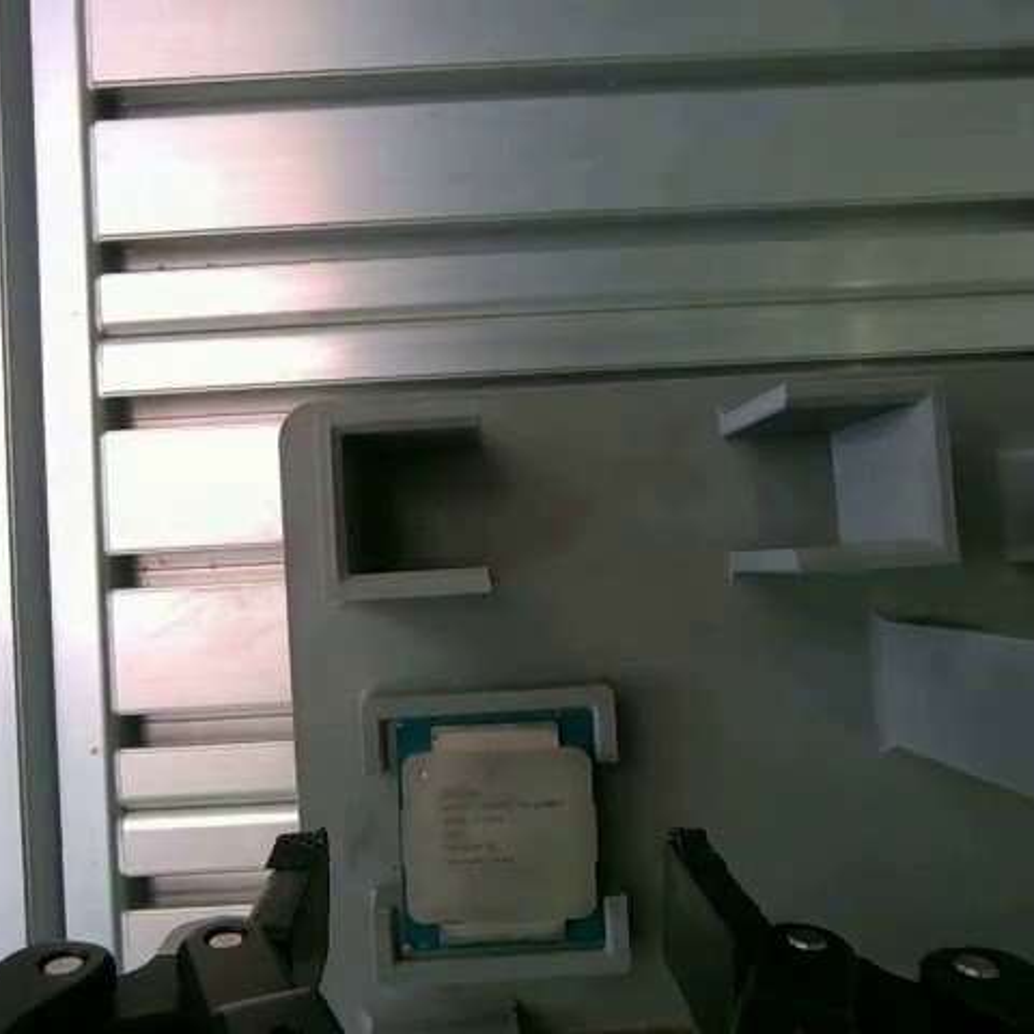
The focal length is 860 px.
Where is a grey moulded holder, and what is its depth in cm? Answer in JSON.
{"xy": [847, 457], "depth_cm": 20.1}
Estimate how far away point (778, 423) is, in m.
0.187
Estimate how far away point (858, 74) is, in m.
0.220
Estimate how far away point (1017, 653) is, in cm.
15.8
